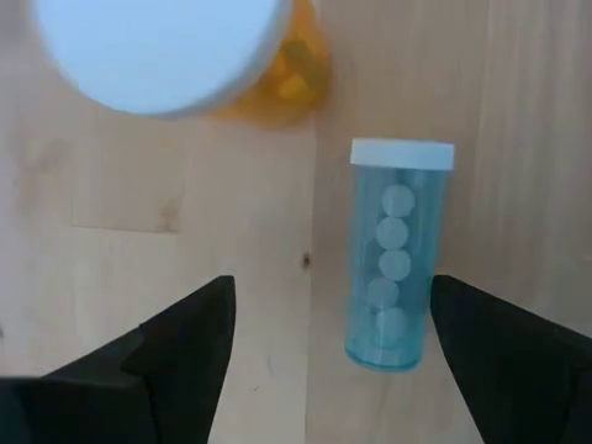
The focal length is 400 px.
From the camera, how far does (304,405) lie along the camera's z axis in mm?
136

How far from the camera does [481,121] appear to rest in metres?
0.112

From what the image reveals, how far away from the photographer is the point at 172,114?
0.212 feet

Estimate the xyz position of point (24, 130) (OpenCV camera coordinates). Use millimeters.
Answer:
(-102, -35, 150)

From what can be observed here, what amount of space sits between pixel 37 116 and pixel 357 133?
0.387 ft

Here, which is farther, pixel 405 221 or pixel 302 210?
pixel 302 210

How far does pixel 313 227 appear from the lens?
5.02 inches

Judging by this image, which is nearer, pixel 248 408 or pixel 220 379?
pixel 220 379

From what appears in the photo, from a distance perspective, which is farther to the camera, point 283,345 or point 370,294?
point 283,345

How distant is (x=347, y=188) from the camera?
12.4cm

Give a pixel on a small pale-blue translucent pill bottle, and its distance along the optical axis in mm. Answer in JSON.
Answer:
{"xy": [396, 270], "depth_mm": 101}

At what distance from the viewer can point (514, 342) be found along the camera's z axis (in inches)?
2.80

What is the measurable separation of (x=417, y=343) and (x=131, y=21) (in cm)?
9.9

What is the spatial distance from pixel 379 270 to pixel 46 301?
133 millimetres

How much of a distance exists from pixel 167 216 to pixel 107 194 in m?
0.025

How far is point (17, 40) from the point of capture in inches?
5.75

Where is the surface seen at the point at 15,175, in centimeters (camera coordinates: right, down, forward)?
(-10.8, -1.8, 15.3)

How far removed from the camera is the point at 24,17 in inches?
5.68
